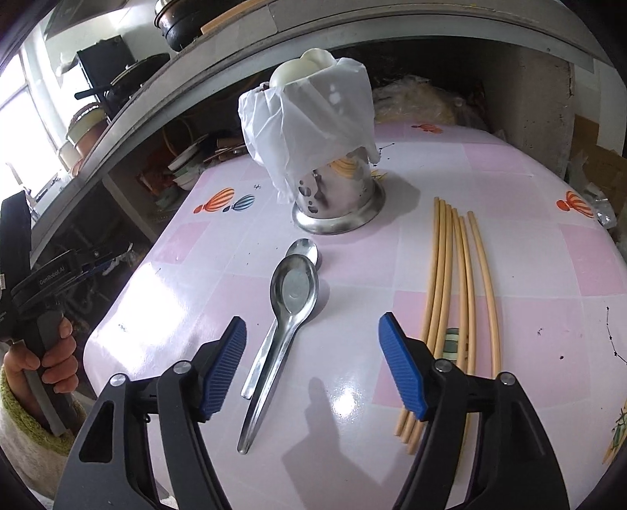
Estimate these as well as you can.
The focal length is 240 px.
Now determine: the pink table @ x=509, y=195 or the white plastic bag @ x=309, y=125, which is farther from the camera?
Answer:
The pink table
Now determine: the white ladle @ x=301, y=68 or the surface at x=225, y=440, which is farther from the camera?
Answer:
The white ladle @ x=301, y=68
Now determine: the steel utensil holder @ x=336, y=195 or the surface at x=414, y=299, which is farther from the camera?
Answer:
The steel utensil holder @ x=336, y=195
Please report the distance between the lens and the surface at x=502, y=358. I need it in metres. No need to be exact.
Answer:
0.12 m
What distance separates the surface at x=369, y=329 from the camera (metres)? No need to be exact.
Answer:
0.18 m
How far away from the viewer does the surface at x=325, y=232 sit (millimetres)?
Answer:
265 mm
